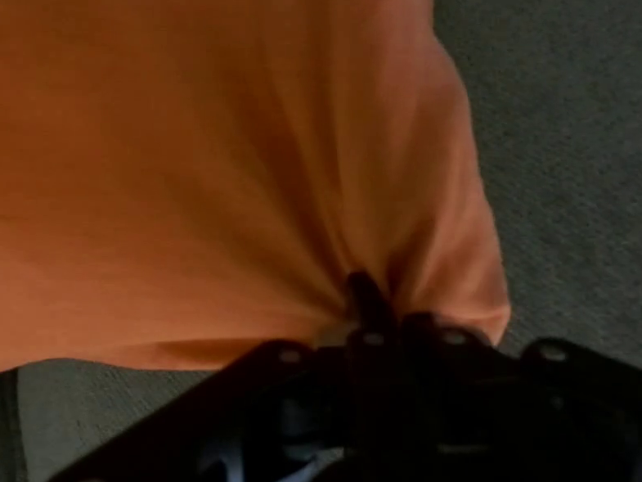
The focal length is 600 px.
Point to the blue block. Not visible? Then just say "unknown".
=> unknown
How far are the surface at x=60, y=447 and the surface at x=233, y=130 from each other, in m? A rough figure will do.
=> 0.21 metres
Which has the lower depth value, the surface at x=46, y=425 or the surface at x=275, y=74?
=> the surface at x=275, y=74
